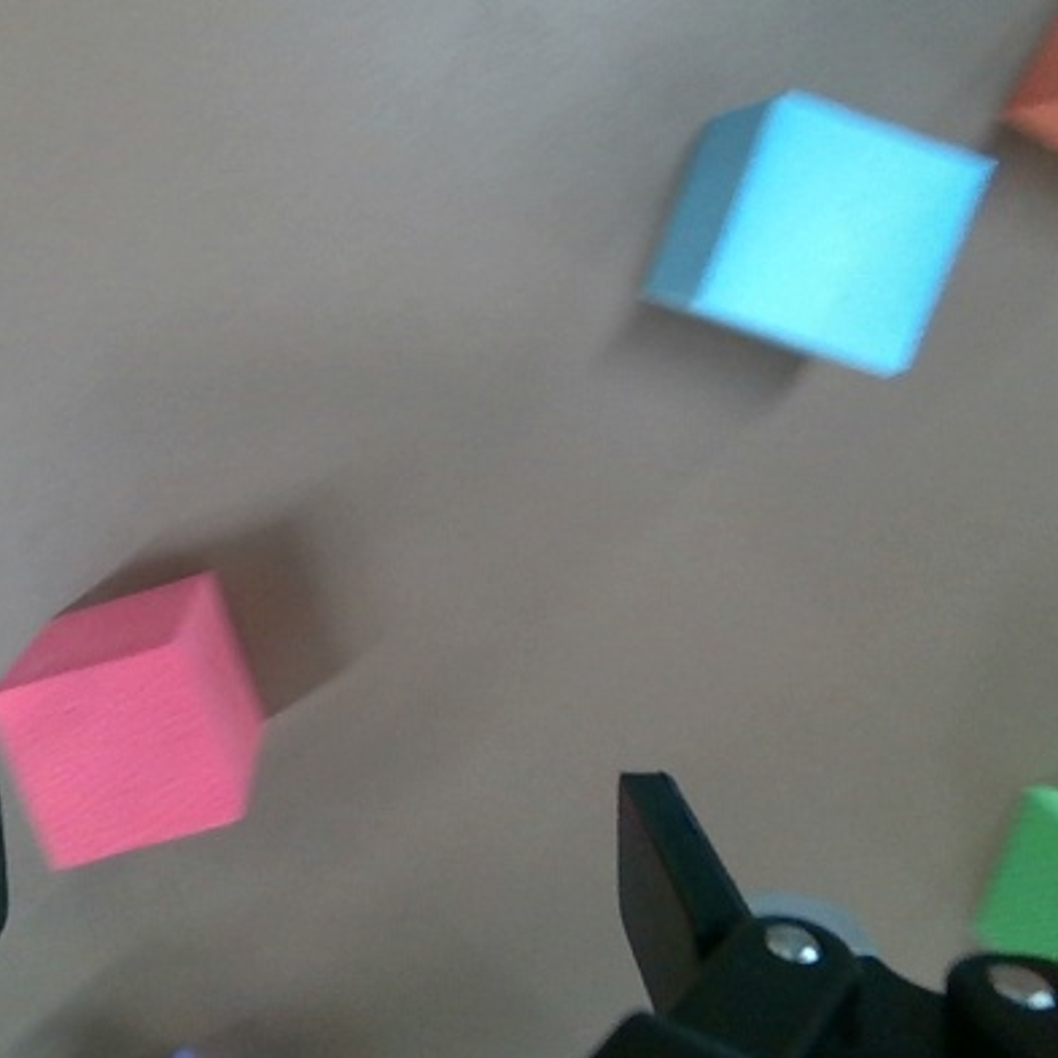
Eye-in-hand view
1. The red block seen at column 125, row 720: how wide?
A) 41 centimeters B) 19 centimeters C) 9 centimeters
C
